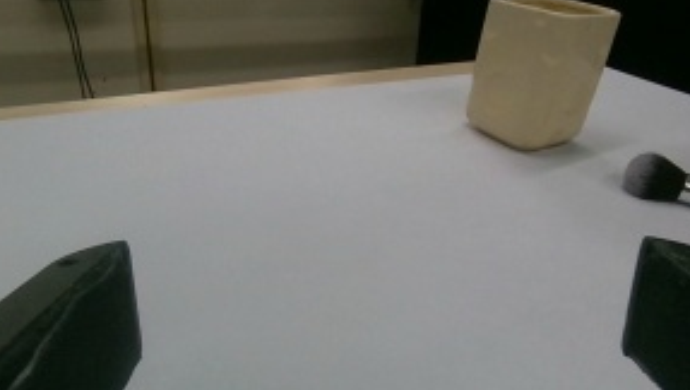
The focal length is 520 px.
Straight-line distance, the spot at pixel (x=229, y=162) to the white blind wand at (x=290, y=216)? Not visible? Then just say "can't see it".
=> can't see it
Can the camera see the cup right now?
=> Yes
